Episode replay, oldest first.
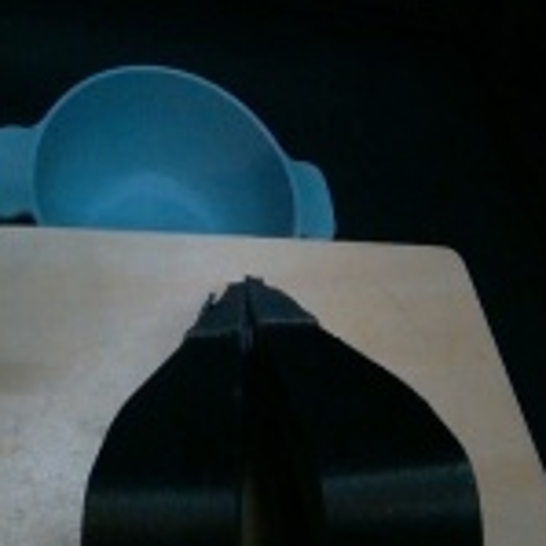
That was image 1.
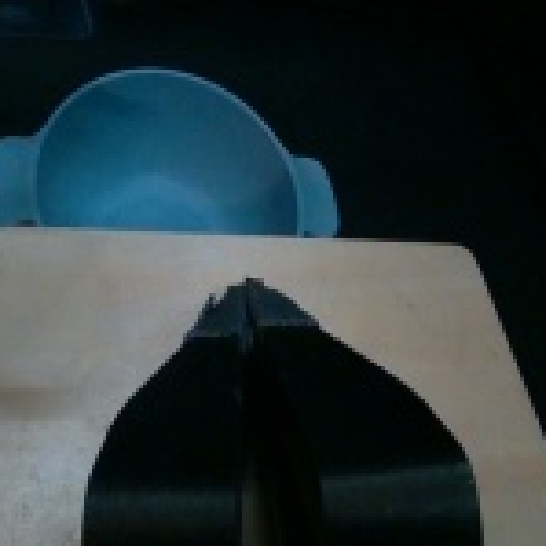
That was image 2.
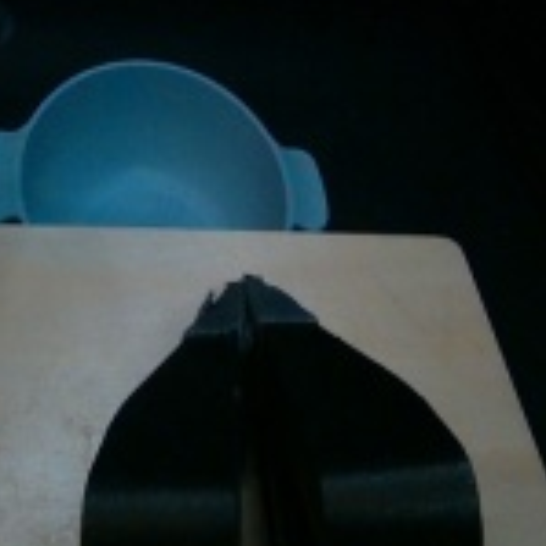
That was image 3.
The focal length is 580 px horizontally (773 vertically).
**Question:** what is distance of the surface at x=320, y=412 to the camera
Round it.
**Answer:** It's about 3 inches away.

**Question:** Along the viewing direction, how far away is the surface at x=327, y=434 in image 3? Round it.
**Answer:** 3 inches or so.

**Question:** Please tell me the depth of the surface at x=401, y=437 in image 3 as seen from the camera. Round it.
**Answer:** Close to 3 inches.

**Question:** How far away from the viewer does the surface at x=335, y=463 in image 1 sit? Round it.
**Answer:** Maybe 3 inches.

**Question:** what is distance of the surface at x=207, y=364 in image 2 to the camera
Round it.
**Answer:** 4 inches.

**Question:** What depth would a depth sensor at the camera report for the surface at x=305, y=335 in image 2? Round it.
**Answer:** It's 4 inches away.

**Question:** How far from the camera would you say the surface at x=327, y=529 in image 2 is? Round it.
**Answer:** About 3 inches.

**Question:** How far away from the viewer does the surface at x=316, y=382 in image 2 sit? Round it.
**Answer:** Close to 4 inches.

